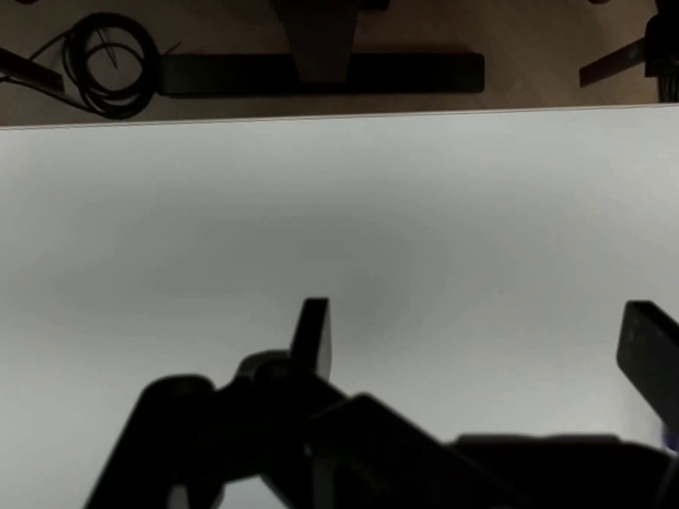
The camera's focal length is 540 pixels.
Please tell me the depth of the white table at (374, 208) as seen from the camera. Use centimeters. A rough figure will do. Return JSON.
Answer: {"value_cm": 34}
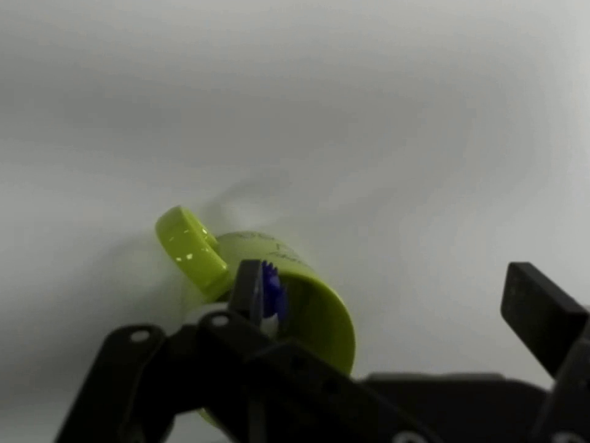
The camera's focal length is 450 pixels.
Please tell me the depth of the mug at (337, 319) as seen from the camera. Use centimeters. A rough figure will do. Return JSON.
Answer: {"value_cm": 25}
